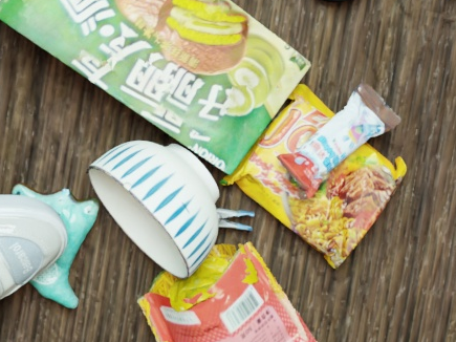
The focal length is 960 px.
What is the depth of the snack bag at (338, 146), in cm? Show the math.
Edges: (294, 179), (383, 100)
Physical span ≈ 9.6 cm
Span in the image = √((383 − 294)² + (179 − 100)²) = 119 px
Depth = focal length × physical span ÷ span in the image = 960 × 9.6 ÷ 119 = 77.4 cm
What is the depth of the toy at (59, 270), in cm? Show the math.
Edges: (64, 188), (64, 307)
Physical span ≈ 9.9 cm
Span in the image = 307 − 188 = 119 px
Depth = focal length × physical span ÷ span in the image = 960 × 9.9 ÷ 119 = 79.9 cm
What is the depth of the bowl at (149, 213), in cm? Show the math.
Edges: (107, 150), (204, 257)
Physical span ≈ 11.6 cm
Span in the image = √((204 − 107)² + (257 − 150)²) = 144 px
Depth = focal length × physical span ÷ span in the image = 960 × 11.6 ÷ 144 = 77.3 cm
